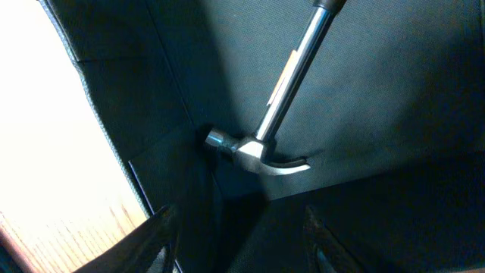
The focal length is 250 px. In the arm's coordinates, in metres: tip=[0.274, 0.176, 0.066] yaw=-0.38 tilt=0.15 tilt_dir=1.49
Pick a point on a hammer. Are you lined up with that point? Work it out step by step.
Hammer: at (250, 150)
Where the gripper would land: (245, 157)
Error right in the image ≈ 0.003 m
Error up in the image ≈ 0.004 m
Image right, in the arm's axes = (cos(yaw), sin(yaw)) = (cos(-0.38), sin(-0.38)) = (0.929, -0.371)
Image up, in the arm's axes = (-sin(yaw), cos(yaw)) = (0.371, 0.929)
Move = error right · image right + error up · image up = 0.003 · (0.929, -0.371) + 0.004 · (0.371, 0.929) = (0.004, 0.003) m
New position = tip + move = (0.274, 0.176) + (0.004, 0.003) = (0.278, 0.179) m
Length of the move = √(0.004² + 0.003²) = 0.005 m
Lined up (within 0.02 m)? 0.005 < 0.02, so yes
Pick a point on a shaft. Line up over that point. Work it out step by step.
Shaft: at (300, 60)
Where the gripper would land: (245, 157)
Error right in the image ≈ 0.033 m
Error up in the image ≈ 0.061 m
Image right, in the arm's axes = (cos(yaw), sin(yaw)) = (cos(-0.38), sin(-0.38)) = (0.929, -0.371)
Image up, in the arm's axes = (-sin(yaw), cos(yaw)) = (0.371, 0.929)
Move = error right · image right + error up · image up = 0.033 · (0.929, -0.371) + 0.061 · (0.371, 0.929) = (0.053, 0.044) m
New position = tip + move = (0.274, 0.176) + (0.053, 0.044) = (0.327, 0.220) m
Length of the move = √(0.053² + 0.044²) = 0.069 m
Lined up to begin with (within 0.02 m)? 0.069 ≥ 0.02, so no
